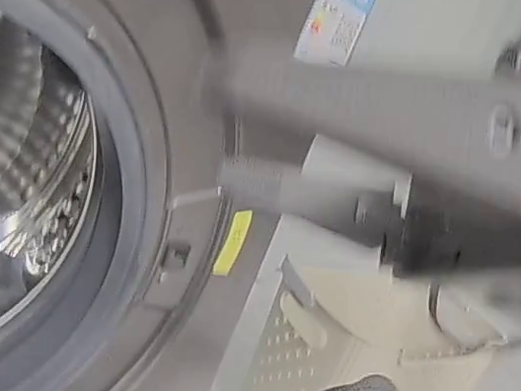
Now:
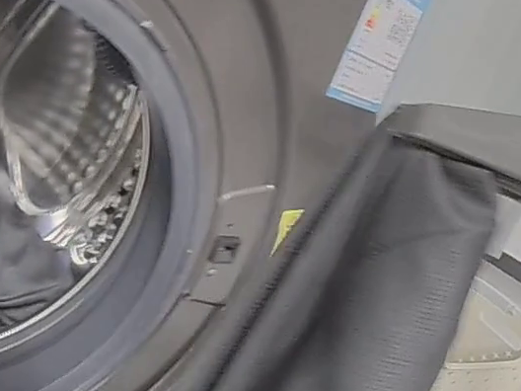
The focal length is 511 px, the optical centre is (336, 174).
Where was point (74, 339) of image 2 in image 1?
[27, 347]
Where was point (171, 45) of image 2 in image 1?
[115, 53]
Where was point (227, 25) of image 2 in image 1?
[172, 31]
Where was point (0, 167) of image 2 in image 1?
out of view
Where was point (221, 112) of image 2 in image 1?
[168, 117]
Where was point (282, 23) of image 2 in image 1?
[227, 29]
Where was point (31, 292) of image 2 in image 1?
out of view
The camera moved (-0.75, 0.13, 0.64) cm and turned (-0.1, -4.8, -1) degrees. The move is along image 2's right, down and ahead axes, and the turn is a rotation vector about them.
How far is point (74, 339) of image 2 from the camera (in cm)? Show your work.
Match in image 1: (27, 347)
Lens distortion: too large to triangulate
Depth: about 36.2 cm
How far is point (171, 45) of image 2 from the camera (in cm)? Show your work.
Match in image 1: (115, 53)
Lens distortion: too large to triangulate
Depth: about 28.4 cm
